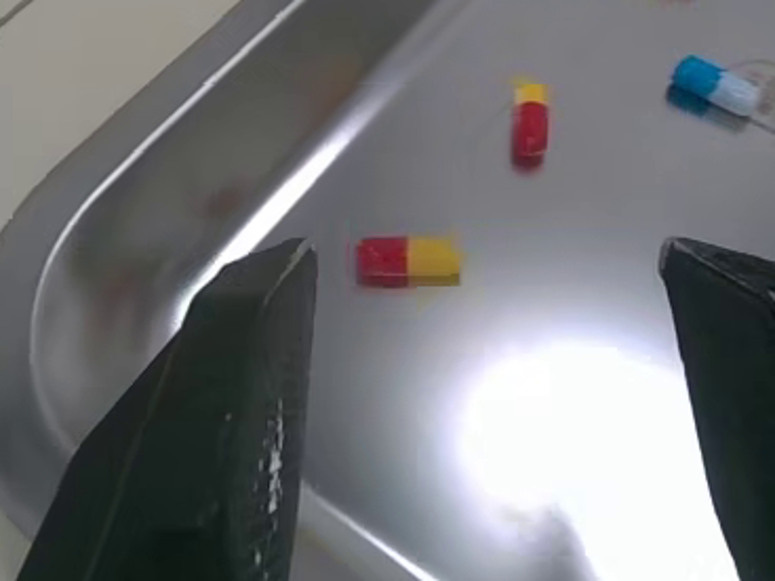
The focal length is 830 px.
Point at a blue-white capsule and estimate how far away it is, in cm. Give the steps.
Pixel: (696, 74)
Edge pixels: (676, 67), (756, 104)
Apparent span = √((756 - 676)² + (104 - 67)²) = 88 px
Physical span ≈ 1.9 cm
Distance from the camera = focal length · physical span / apparent span = 830 · 1.9 / 88 = 17.9 cm
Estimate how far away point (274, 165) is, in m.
0.173
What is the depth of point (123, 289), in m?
0.147
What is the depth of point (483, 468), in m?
0.139
